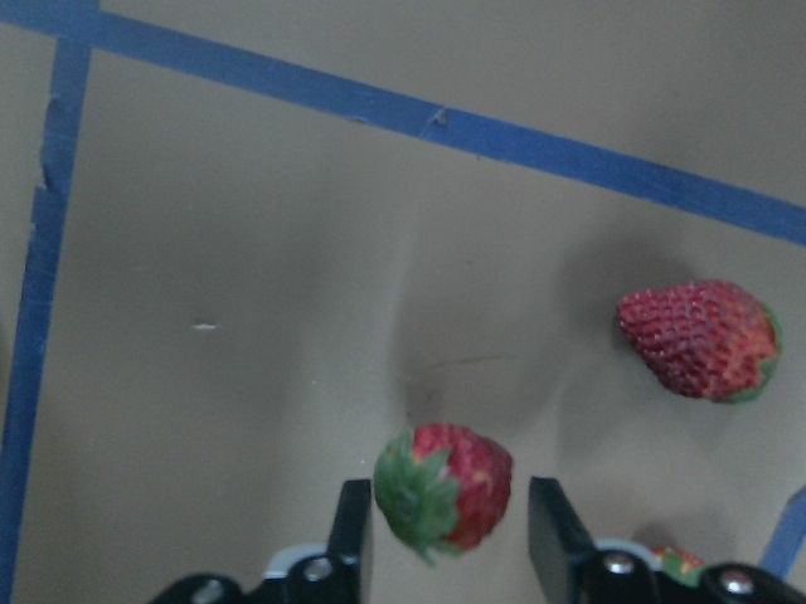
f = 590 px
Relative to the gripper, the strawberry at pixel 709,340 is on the right.
